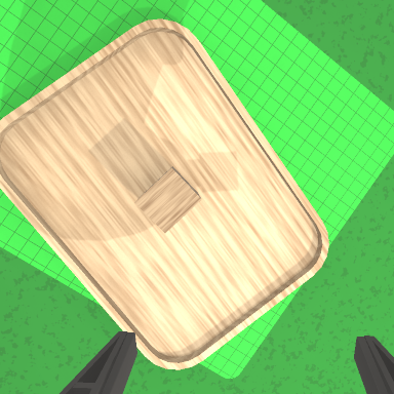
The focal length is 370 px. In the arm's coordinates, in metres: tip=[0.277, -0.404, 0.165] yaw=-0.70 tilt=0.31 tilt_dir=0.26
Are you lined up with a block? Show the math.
Block: at (168, 199)
Spot straight below the gripper: (203, 228)
Offset right in the image ≈ -0.027 m
Offset up in the image ≈ 0.031 m
Image right, in the arm's axes = (cos(yaw), sin(yaw)) = (cos(-0.70), sin(-0.70)) = (0.765, -0.644)
Image up, in the arm's axes = (-sin(yaw), cos(yaw)) = (0.644, 0.765)
Move = offset right × image right + offset up × image up = -0.027 × (0.765, -0.644) + 0.031 × (0.644, 0.765) = (-0.001, 0.041) m
Target = tip + move = (0.277, -0.404) + (-0.001, 0.041) = (0.276, -0.363) m
Length of the move = √((-0.001)² + 0.041²) = 0.041 m
Lined up (within 0.02 m)? 0.041 ≥ 0.02, so no
